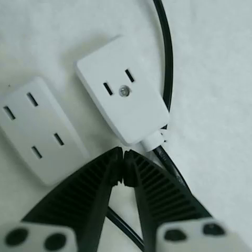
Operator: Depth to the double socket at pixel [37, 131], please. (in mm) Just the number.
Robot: 137
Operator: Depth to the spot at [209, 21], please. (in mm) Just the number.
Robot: 149
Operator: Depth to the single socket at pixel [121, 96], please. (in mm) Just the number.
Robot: 137
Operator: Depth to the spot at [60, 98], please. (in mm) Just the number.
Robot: 147
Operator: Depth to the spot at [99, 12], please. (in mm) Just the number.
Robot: 148
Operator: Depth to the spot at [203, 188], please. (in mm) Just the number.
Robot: 153
